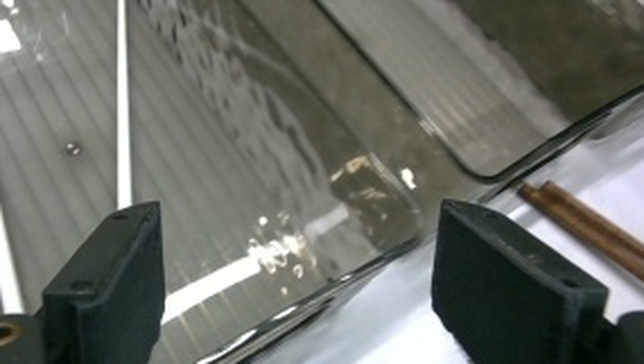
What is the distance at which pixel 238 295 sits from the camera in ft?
0.696

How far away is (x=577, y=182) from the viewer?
12.43 inches

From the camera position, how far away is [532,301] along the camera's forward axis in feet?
0.251

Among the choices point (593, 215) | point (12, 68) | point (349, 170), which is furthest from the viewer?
point (593, 215)

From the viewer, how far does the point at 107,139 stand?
23.2cm

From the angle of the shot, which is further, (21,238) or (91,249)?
(21,238)

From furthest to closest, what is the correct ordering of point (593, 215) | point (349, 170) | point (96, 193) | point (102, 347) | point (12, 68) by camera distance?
point (593, 215), point (12, 68), point (96, 193), point (349, 170), point (102, 347)

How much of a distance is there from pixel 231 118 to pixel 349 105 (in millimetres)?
62

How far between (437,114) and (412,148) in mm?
118

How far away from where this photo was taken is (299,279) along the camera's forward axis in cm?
22.6

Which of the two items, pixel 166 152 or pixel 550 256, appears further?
pixel 166 152

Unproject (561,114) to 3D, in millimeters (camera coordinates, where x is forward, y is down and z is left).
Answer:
(314, -40, -142)

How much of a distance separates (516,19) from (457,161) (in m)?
0.172

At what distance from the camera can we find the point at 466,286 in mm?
93

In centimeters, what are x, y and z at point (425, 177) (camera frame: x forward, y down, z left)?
(20.2, -0.2, -4.1)

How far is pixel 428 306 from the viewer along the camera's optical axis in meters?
0.240

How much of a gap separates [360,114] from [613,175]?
0.651 ft

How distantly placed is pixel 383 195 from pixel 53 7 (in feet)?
0.732

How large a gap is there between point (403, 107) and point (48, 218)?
158mm

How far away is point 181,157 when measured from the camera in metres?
0.240

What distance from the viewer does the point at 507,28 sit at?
1.066 feet

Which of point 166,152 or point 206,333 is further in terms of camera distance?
point 166,152

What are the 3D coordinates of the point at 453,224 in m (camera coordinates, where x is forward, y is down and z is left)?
(0.096, 0.008, -0.024)
